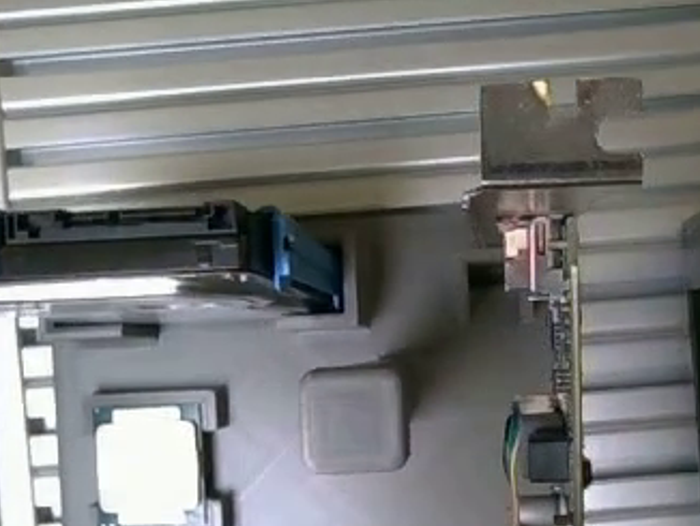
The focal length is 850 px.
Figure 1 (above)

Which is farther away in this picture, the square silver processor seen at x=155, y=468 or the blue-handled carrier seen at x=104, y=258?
The square silver processor.
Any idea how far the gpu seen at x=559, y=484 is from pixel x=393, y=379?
9.7 cm.
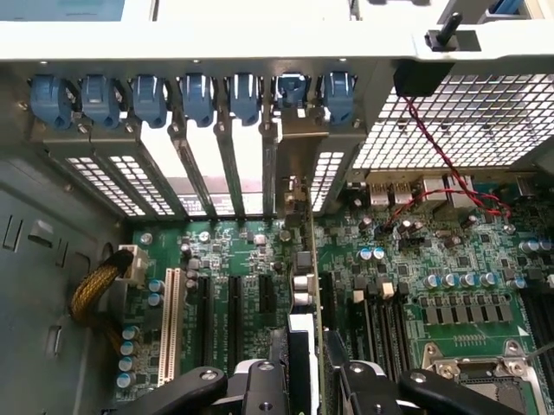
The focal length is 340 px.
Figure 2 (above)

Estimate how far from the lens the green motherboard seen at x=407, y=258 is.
24.6 cm.
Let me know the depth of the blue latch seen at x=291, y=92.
15.0 cm.
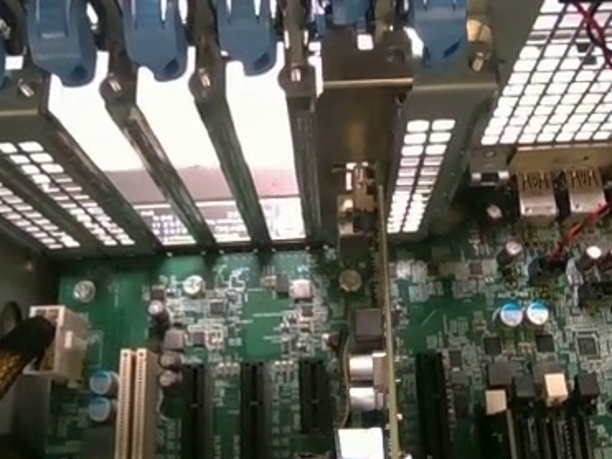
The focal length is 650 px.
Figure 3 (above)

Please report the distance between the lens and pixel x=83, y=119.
15.5 cm.
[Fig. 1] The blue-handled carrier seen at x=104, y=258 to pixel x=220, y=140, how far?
17.1 cm.
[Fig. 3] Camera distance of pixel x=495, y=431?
20.6 cm.
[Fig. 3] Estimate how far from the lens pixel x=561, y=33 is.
16.1 cm.
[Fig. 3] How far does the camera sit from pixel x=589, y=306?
23.4 cm.
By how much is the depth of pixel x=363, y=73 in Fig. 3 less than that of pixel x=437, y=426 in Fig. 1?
22.1 cm.
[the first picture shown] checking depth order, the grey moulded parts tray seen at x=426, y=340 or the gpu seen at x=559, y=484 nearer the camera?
The gpu.
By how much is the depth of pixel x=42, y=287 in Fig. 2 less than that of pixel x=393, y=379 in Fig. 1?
7.3 cm.
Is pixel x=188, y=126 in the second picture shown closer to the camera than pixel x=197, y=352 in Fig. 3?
Yes.
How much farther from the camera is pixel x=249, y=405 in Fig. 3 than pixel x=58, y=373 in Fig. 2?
5.7 cm.
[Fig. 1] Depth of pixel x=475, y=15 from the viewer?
38.7 cm.
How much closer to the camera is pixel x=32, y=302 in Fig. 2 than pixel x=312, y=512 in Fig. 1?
21.9 cm.
